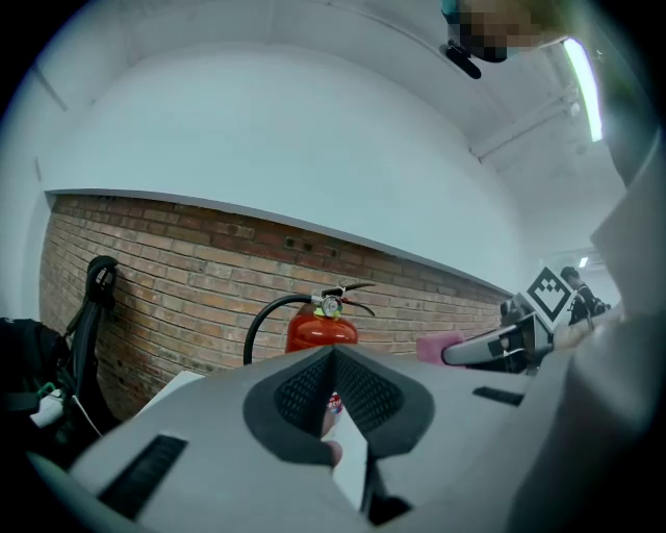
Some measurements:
Depth comparison of the spot at 212,192 and the brick wall @ 187,272: the farther is the brick wall @ 187,272.
A straight line from the spot at 305,122 to the brick wall @ 187,272 would be 81 centimetres long.
Seen from the camera, the spot at 305,122 lies at a depth of 54 centimetres.
From where the picture was taken, the spot at 208,365 is about 49 centimetres away.
The depth of the spot at 235,134 is 45 centimetres.
Taking depth into account, the spot at 368,141 and the spot at 239,194 are 63 centimetres apart.
Depth-wise, of the spot at 368,141 and the spot at 204,326, the nearer is the spot at 204,326.
The z-distance from the camera to the spot at 239,194 is 46 centimetres.
